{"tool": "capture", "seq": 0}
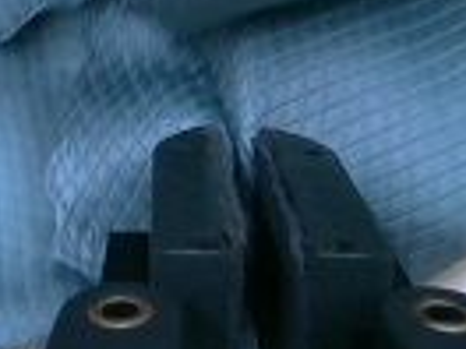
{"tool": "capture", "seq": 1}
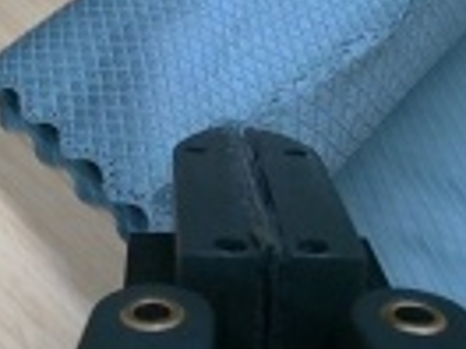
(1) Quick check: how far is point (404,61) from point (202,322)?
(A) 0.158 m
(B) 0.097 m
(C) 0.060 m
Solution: B
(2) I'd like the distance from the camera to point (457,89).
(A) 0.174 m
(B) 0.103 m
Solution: A
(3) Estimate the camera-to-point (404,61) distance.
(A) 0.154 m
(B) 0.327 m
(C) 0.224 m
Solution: A
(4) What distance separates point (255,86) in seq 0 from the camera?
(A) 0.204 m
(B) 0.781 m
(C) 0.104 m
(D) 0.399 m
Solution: C
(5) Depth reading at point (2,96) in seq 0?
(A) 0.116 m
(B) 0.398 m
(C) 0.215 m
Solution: A
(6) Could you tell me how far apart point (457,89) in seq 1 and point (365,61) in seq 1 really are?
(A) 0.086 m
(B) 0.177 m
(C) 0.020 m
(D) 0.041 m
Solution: D
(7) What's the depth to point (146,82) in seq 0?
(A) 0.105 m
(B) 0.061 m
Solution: A
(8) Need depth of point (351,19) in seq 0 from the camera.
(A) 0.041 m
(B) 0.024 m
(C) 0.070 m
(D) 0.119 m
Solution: D
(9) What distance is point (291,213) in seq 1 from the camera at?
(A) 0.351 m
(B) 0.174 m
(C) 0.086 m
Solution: C
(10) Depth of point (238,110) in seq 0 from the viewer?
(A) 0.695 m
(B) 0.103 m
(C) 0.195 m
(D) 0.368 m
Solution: B
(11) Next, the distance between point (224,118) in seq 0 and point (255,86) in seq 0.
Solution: 0.006 m
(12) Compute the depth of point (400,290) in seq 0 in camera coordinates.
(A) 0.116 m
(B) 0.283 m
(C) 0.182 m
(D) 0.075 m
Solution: D
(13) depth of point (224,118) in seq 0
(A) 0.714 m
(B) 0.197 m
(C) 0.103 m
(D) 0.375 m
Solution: C
